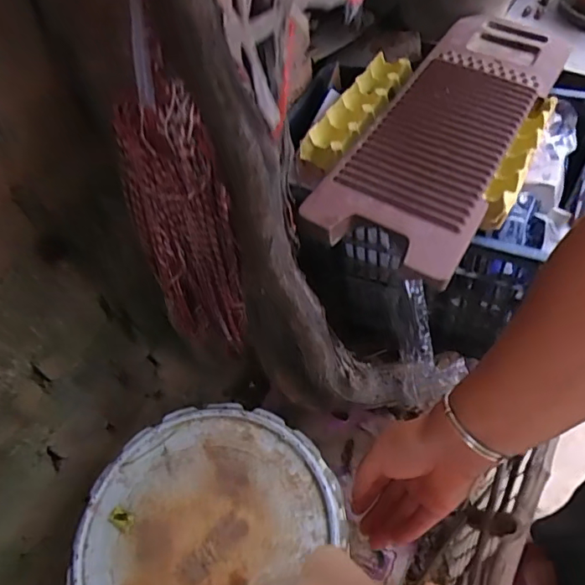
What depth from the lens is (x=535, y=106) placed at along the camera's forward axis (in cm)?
72.7

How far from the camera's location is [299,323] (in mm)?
555

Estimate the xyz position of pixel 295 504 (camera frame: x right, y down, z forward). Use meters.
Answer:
(0.003, 0.246, 0.572)

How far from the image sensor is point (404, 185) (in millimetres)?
613

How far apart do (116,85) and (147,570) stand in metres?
0.55

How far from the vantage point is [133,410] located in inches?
32.66

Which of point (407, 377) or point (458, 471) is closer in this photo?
point (458, 471)

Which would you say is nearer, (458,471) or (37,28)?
(458,471)

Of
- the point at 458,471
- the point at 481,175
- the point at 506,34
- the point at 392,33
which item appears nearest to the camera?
the point at 458,471

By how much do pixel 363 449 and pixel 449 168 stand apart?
56.5 centimetres

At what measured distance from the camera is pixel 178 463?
2.022 feet

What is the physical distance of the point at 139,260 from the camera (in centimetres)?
71.9

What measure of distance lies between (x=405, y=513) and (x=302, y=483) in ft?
0.57

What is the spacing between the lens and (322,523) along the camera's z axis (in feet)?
1.83

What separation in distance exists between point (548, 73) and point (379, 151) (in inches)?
13.25

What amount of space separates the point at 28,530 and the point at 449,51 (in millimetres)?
943

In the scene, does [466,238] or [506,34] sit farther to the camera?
[506,34]

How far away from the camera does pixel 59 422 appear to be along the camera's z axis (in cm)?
67.7

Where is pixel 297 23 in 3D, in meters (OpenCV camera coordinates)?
(0.003, -0.201, 0.368)

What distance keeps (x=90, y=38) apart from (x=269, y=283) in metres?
0.33

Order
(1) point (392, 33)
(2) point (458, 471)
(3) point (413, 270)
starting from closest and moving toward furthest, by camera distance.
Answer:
1. (2) point (458, 471)
2. (3) point (413, 270)
3. (1) point (392, 33)

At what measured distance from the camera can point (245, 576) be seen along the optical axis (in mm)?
539

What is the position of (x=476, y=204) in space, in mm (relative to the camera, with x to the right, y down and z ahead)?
(218, -105, 585)
